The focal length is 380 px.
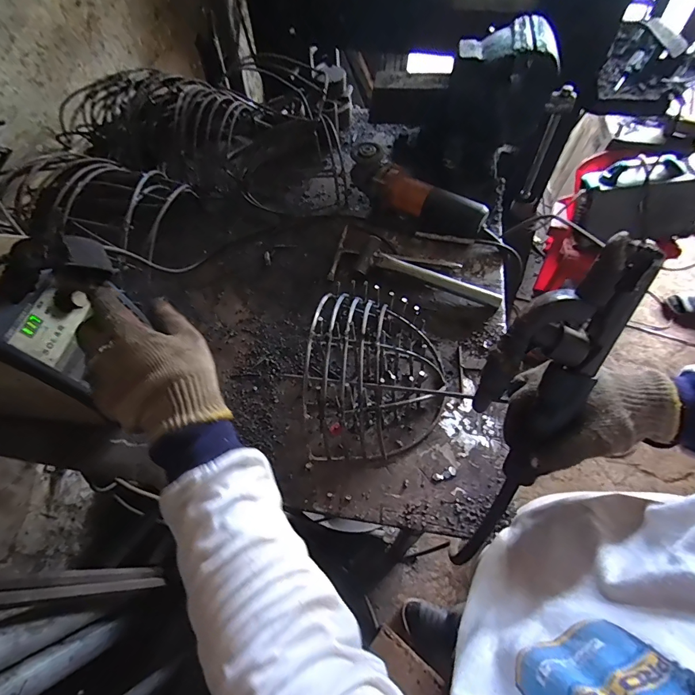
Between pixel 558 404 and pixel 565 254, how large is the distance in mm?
1538

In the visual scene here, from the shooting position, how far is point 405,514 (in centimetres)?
45.2

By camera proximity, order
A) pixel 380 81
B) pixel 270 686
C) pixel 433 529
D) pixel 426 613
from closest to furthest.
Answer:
1. pixel 270 686
2. pixel 433 529
3. pixel 380 81
4. pixel 426 613

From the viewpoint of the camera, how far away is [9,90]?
71.9 centimetres

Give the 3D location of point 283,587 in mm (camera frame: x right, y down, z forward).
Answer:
(-47, 174, 279)

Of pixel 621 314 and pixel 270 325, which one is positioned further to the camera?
pixel 270 325

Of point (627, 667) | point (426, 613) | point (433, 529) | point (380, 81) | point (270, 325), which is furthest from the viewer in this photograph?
point (426, 613)

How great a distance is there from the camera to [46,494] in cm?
94.1

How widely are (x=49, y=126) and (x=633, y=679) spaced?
45.77 inches

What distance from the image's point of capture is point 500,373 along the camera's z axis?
326 mm

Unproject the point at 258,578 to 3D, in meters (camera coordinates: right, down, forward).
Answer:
(-0.063, 0.163, 0.272)

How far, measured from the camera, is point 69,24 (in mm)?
820

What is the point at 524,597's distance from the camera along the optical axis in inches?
12.15

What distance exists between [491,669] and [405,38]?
1544 millimetres

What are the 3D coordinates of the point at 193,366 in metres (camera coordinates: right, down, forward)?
(-0.134, 0.016, 0.334)

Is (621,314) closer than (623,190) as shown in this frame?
Yes

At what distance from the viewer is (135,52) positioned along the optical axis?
998 mm

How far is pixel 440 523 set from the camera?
0.445 m

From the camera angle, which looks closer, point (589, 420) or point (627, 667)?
point (627, 667)

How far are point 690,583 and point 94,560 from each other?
1.381 metres

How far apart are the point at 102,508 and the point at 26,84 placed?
105.6 cm

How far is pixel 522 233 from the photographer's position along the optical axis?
160.1 cm

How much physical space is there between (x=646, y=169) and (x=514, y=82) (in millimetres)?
995
